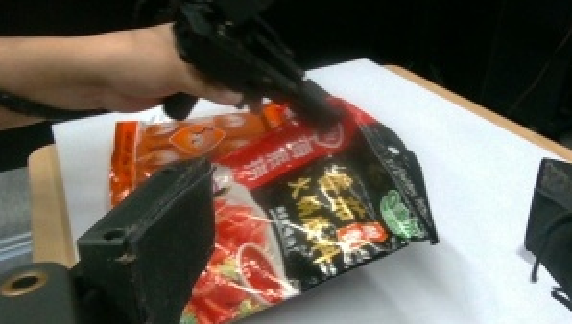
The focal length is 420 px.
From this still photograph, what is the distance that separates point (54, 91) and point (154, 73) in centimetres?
7.8

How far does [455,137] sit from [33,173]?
503mm

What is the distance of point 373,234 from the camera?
29.1 cm

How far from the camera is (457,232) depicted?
1.204 ft

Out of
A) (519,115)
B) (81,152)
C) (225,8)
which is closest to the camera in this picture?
(225,8)

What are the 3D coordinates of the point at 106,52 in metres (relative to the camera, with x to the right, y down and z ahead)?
(-0.129, -0.080, 0.318)

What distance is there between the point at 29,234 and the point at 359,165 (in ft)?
4.348

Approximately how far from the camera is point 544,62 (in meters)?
1.403

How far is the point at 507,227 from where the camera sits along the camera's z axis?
14.51 inches

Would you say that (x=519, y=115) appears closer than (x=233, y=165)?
No

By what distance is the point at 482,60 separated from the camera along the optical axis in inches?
56.67

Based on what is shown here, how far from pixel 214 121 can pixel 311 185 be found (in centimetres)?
21.9

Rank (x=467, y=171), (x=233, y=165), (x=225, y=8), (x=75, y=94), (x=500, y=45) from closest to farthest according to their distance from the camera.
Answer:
(x=225, y=8) → (x=75, y=94) → (x=233, y=165) → (x=467, y=171) → (x=500, y=45)

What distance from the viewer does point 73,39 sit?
326 mm

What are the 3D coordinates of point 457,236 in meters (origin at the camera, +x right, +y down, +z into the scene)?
(0.155, 0.068, 0.362)

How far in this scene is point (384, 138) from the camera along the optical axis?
30.8 centimetres

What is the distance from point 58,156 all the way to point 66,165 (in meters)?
0.032

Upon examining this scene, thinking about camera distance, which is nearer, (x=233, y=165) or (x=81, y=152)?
(x=233, y=165)

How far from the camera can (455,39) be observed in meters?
1.526

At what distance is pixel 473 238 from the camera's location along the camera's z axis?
14.15 inches

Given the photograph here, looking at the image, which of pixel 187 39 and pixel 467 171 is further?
pixel 467 171

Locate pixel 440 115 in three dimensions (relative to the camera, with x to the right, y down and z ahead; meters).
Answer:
(0.213, -0.064, 0.556)

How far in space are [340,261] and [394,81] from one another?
44.7cm
